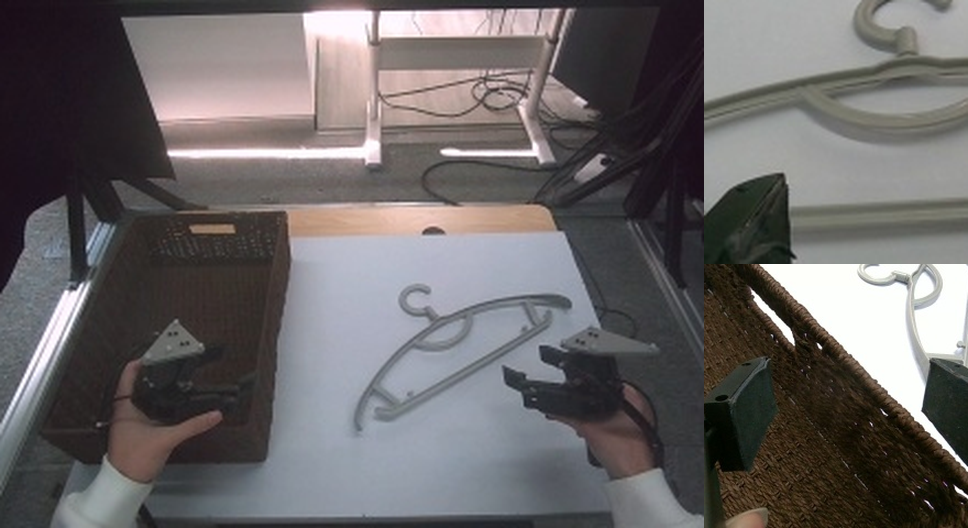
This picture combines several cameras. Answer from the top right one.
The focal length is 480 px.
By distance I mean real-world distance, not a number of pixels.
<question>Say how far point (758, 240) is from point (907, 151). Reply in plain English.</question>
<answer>Straight-line distance, point (758, 240) to point (907, 151): 16.8 cm.</answer>
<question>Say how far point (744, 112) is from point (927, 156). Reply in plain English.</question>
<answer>Straight-line distance, point (744, 112) to point (927, 156): 10.8 cm.</answer>
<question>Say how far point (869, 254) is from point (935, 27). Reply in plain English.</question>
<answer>Straight-line distance, point (869, 254) to point (935, 27): 15.8 cm.</answer>
